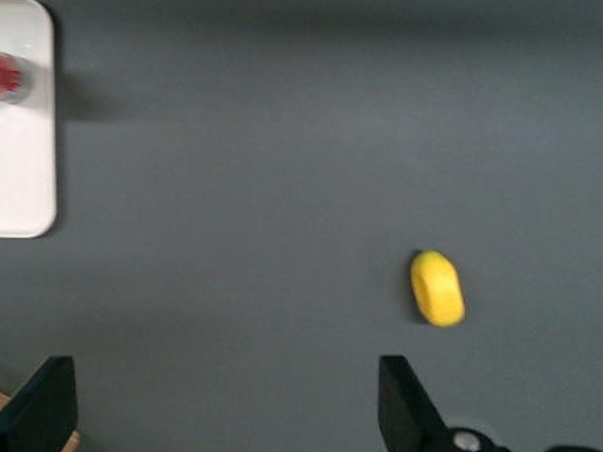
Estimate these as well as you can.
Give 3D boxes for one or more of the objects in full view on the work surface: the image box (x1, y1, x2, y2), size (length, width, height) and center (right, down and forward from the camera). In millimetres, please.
1. yellow computer mouse: [410, 250, 465, 328]; [80, 44, 56]; [147, 66, 603] mm

